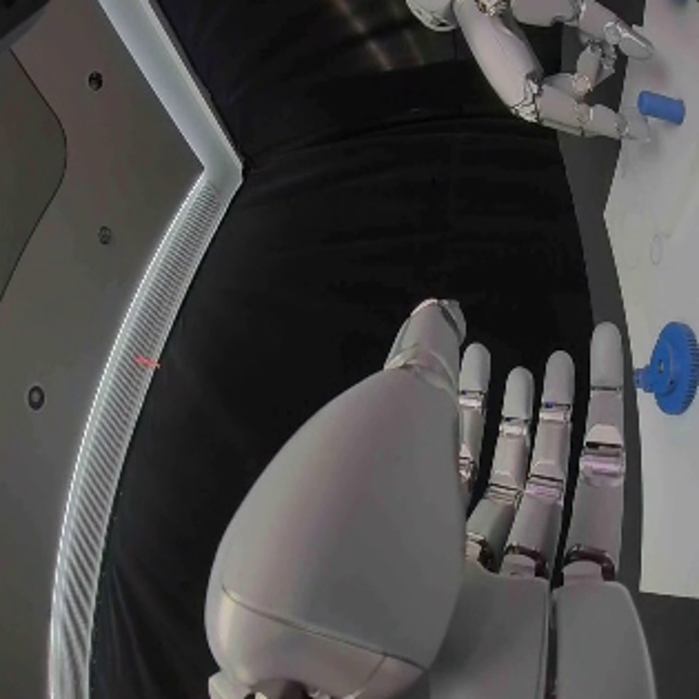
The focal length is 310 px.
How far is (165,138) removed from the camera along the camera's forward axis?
118.0cm

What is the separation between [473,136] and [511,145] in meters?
0.15

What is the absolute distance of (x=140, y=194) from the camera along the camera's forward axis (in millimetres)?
1161

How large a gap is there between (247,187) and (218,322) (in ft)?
2.44

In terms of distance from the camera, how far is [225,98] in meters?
1.35

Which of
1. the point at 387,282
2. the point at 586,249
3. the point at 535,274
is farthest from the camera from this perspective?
the point at 387,282

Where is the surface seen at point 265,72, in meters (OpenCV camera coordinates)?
(-0.415, -1.028, 1.181)

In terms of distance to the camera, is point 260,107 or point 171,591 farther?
point 260,107

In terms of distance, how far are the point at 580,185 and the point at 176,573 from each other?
133.9 centimetres

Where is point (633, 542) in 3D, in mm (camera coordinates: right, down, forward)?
(289, 158, 196)

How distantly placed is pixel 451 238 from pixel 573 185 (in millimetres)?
433

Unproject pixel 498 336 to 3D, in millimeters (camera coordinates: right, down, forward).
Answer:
(353, -29, 669)

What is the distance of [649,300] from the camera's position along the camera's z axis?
7.51 inches

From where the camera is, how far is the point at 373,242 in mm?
967

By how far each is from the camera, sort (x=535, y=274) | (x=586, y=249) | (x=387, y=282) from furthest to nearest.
(x=387, y=282), (x=535, y=274), (x=586, y=249)

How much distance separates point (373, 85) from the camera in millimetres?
1096

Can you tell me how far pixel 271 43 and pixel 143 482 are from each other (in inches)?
61.27

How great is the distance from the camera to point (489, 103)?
0.96 metres

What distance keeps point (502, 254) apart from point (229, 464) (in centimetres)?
94.2

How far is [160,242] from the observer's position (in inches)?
52.74

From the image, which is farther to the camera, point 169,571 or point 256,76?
point 256,76

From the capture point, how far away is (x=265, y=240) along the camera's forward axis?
1.25 m

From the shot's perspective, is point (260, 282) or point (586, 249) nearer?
point (586, 249)
